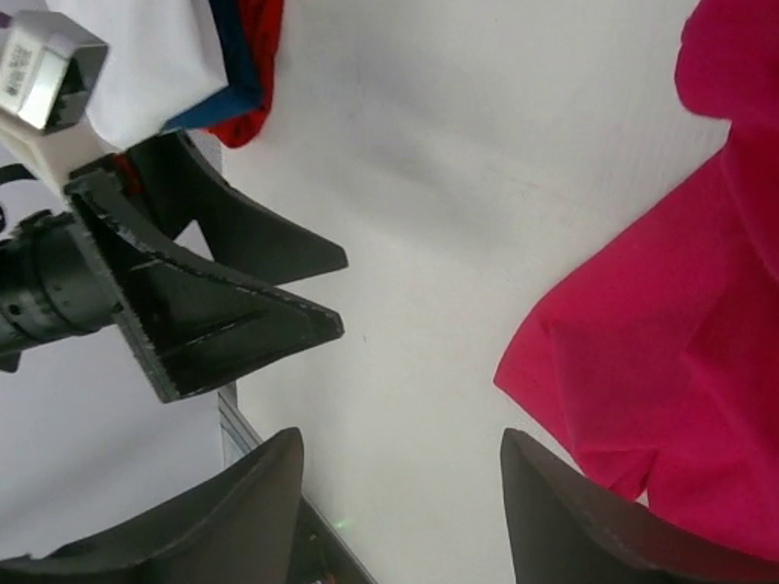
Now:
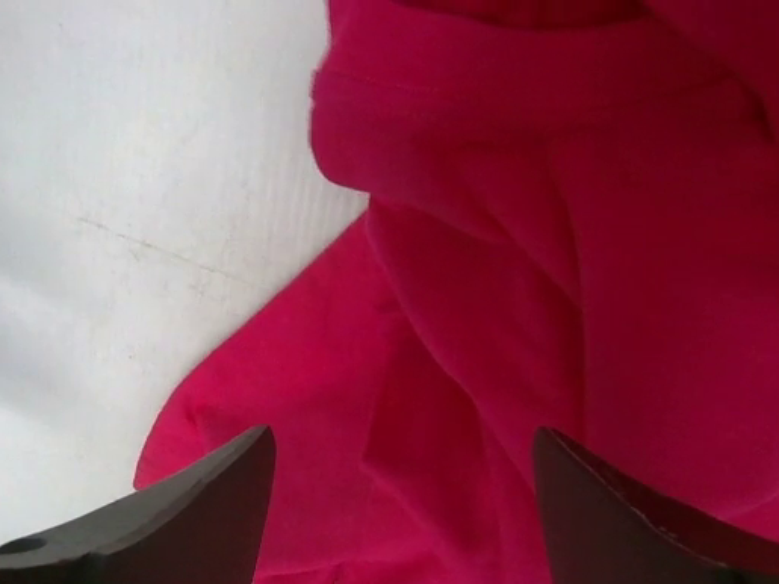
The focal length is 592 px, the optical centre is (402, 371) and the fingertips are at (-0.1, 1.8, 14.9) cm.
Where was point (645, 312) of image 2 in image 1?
out of view
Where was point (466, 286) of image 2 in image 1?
out of view
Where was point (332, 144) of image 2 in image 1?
[694, 73]
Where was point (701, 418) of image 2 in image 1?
out of view
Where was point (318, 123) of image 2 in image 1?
[684, 57]
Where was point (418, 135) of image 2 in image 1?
[775, 57]
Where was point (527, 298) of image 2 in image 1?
out of view
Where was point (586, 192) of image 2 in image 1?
out of view
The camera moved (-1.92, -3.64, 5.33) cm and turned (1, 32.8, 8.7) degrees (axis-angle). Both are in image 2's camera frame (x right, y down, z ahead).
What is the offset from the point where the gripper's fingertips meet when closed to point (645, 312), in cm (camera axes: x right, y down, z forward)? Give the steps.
In image 1: out of view, so can't triangulate
Depth by eye: about 14.7 cm
Right of the camera = (x - centre x) * depth / focal length = (645 - 402) * 14.7 / 592 = 6.0 cm
Down from the camera = (y - centre y) * depth / focal length = (312 - 371) * 14.7 / 592 = -1.5 cm
From the fingertips = (right, down, depth) - fingertips = (6.0, -1.5, 14.7) - (-0.1, 1.8, 14.9) = (6.1, -3.3, -0.2) cm
Between the fingers? no
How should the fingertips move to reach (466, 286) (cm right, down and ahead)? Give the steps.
In image 1: out of view, so can't triangulate
Depth by eye: about 17.4 cm
Right of the camera = (x - centre x) * depth / focal length = (466 - 402) * 17.4 / 592 = 1.9 cm
Down from the camera = (y - centre y) * depth / focal length = (286 - 371) * 17.4 / 592 = -2.5 cm
From the fingertips = (right, down, depth) - fingertips = (1.9, -2.5, 17.4) - (-0.1, 1.8, 14.9) = (2.0, -4.3, 2.5) cm
Between the fingers? no
